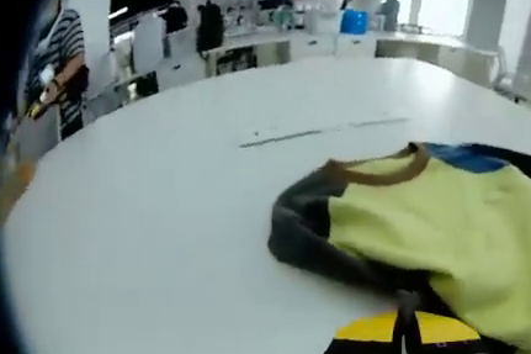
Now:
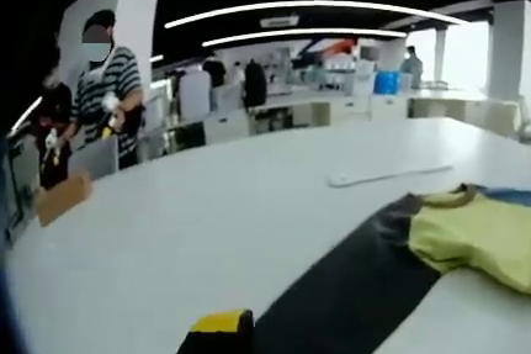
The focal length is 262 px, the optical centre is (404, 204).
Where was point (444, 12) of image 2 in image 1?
out of view
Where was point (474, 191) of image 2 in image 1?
[428, 155]
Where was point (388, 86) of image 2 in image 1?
[356, 26]
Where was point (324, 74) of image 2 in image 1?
[293, 15]
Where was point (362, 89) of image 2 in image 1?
[327, 27]
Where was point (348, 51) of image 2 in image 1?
out of view
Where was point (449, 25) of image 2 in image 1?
out of view
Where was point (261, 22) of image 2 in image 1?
out of view
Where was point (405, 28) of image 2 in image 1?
out of view
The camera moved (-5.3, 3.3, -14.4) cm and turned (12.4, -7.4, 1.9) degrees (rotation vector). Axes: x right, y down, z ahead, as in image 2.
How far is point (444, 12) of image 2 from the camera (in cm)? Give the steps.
Same point in image 1: out of view, so can't triangulate
Estimated depth ≈ 454.3 cm
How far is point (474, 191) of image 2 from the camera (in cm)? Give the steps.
Same point in image 1: (428, 155)
Lens distortion: small
Without the rotation = (428, 155) rotated by (-12.4, 7.4, -1.9) degrees = (461, 211)
Parallax in y = 211 - 191 = 20 px
Pixels from centre = 211 - 204 = 7 px
Depth = (focal length · move down - pixels from centre · move ahead) / parallax = (262 · 3.3 - 7 · (-14.4)) / 20 = (864.6 - (-100.8)) / 20 = 965.4 / 20 = 48.3 cm
